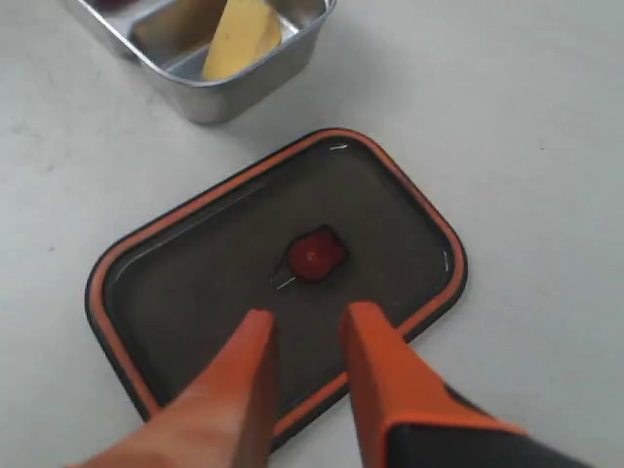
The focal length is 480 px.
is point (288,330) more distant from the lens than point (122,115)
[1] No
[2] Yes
[1]
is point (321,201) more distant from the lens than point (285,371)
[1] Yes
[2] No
[1]
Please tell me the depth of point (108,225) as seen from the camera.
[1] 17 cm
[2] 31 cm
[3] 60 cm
[2]
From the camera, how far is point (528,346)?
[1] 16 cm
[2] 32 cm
[2]
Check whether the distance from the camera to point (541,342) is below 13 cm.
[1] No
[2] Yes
[1]
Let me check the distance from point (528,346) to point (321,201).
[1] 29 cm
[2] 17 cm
[2]
